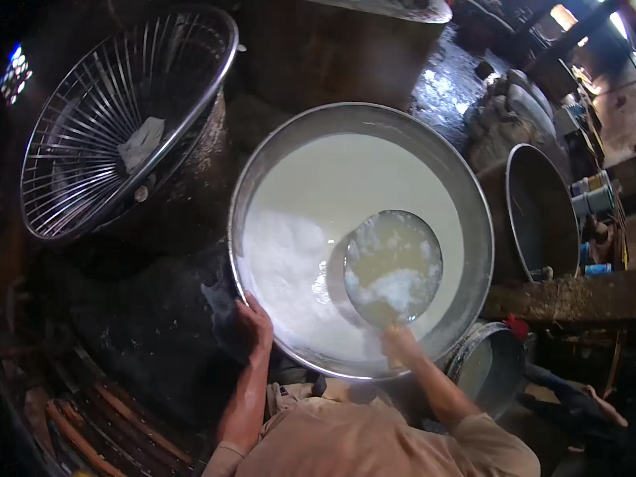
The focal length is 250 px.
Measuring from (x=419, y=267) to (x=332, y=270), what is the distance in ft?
0.82

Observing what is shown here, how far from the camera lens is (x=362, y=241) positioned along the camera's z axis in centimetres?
55.6

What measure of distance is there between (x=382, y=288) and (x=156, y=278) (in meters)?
1.21

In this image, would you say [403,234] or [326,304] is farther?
[326,304]

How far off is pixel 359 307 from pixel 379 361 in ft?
1.02

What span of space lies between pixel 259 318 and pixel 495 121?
2067 millimetres

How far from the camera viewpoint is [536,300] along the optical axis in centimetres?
56.3

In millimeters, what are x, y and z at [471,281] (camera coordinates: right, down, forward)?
(503, 142, 688)

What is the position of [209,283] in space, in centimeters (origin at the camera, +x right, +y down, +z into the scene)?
(-58.8, 23.7, 121.6)

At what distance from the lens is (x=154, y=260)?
1133mm

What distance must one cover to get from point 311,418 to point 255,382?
132 mm

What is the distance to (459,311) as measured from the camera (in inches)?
26.31

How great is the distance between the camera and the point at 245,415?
331 millimetres

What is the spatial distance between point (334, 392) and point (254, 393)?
0.17 m

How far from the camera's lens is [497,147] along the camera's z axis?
134.8cm

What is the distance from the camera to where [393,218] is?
57.9 cm

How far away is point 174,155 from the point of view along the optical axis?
524mm

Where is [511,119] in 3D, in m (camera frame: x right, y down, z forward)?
(1.395, -0.897, 1.220)

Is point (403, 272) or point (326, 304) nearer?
point (403, 272)

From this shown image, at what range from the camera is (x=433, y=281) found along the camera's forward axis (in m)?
0.59
